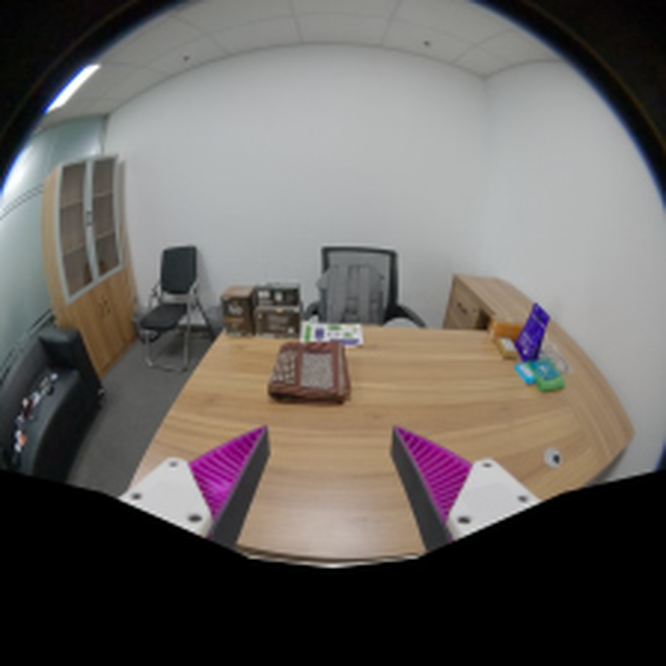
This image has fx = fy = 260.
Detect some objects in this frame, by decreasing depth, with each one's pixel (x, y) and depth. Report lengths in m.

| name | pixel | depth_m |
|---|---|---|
| black mesh office chair | [179, 266] | 1.765 |
| wooden cabinet | [465, 310] | 1.387 |
| black mesh office chair | [385, 263] | 1.369 |
| gray backpack | [349, 292] | 1.247 |
| orange box | [498, 328] | 0.819 |
| brown cardboard box | [283, 322] | 0.783 |
| brown cardboard box | [236, 304] | 0.750 |
| brown patterned bag | [304, 370] | 0.622 |
| green packet | [548, 379] | 0.611 |

